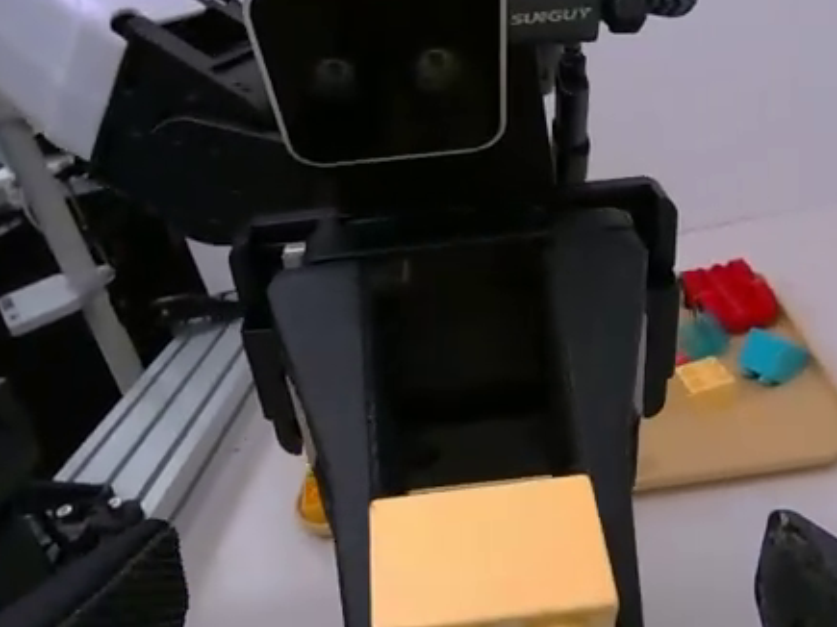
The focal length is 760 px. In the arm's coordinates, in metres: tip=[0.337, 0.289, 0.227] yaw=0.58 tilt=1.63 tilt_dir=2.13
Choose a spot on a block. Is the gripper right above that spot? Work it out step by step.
Block: at (493, 581)
Where the gripper would land: (476, 584)
Error right in the picture ≈ 0.003 m
Error up in the picture ≈ 0.001 m
Picture right, in the arm's axes = (cos(yaw), sin(yaw)) = (cos(0.58), sin(0.58)) = (0.836, 0.548)
Picture up, in the arm's axes = (-sin(yaw), cos(yaw)) = (-0.548, 0.836)
Move = error right * picture right + error up * picture up = 0.003 * (0.836, 0.548) + 0.001 * (-0.548, 0.836) = (0.002, 0.002) m
Target = tip + move = (0.337, 0.289) + (0.002, 0.002) = (0.339, 0.291) m
Length of the move = sqrt(0.002^2 + 0.002^2) = 0.003 m
Lined up (within 0.02 m)? 0.003 < 0.02, so yes
